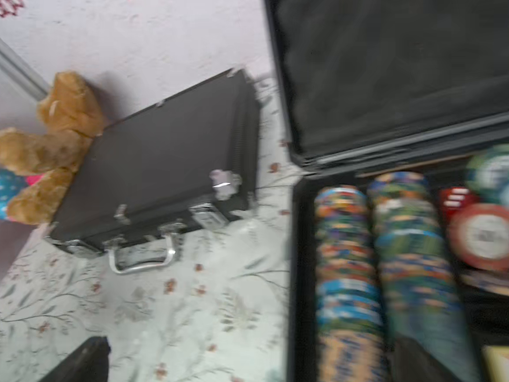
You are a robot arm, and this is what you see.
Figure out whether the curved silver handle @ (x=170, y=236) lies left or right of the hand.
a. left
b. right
a
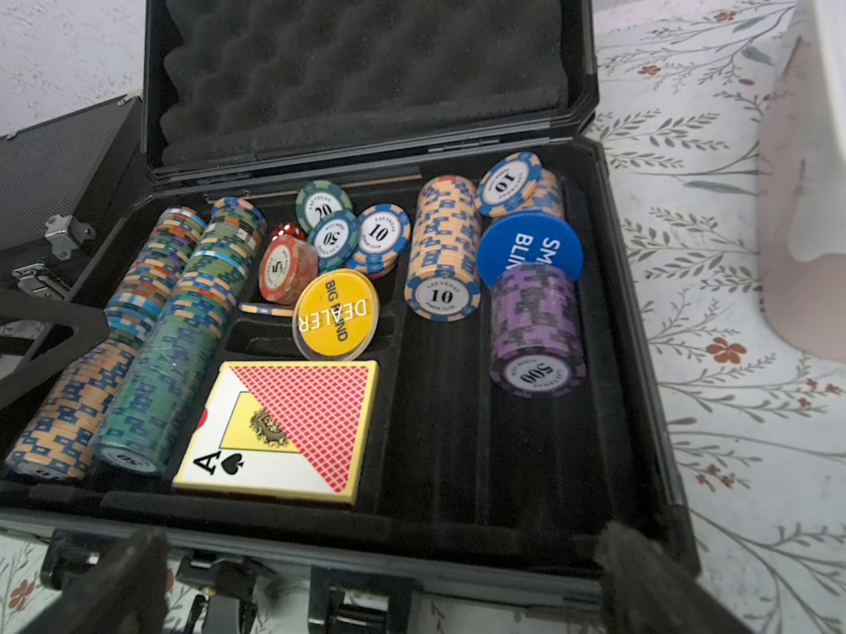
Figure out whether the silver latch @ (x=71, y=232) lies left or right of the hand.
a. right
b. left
b
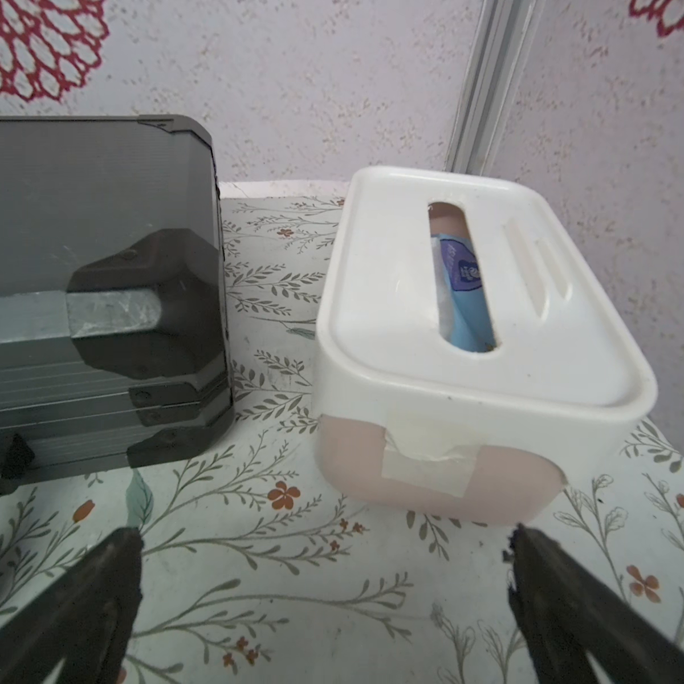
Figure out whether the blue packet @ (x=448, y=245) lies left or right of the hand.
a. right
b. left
a
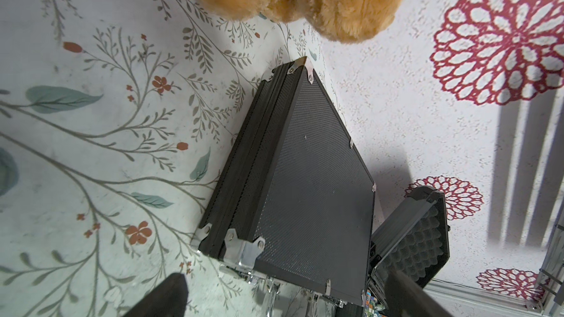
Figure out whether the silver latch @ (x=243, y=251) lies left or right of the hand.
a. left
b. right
a
